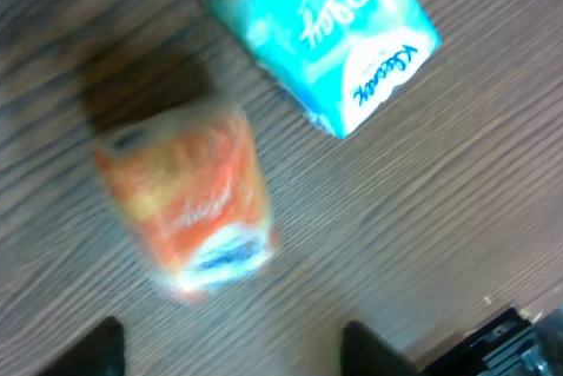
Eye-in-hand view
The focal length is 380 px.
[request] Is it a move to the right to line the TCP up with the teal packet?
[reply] Yes
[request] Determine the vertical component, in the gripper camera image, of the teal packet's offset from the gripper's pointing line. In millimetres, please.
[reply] Up by 66 mm
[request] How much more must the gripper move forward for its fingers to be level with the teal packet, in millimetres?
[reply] 65 mm
